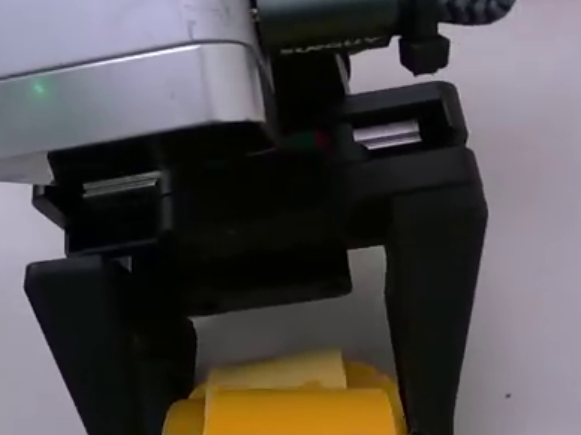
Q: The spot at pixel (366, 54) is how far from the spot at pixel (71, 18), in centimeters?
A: 27.6 cm.
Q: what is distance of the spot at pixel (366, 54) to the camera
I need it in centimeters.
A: 33.5 cm.
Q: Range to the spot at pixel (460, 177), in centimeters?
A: 11.5 cm.
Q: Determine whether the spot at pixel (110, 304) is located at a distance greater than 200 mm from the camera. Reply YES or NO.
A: NO.
